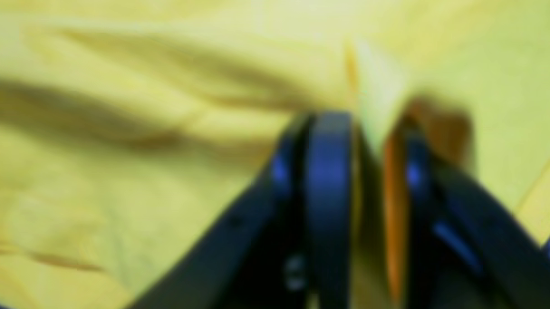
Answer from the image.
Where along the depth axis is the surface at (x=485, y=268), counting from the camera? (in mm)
69 millimetres
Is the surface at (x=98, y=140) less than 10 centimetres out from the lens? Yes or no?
no
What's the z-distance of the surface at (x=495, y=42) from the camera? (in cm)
19.3 centimetres
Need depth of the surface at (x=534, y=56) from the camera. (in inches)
7.5 inches
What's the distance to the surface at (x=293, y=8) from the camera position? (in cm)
20.7 centimetres
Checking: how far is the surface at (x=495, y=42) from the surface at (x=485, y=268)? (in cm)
15.1 centimetres
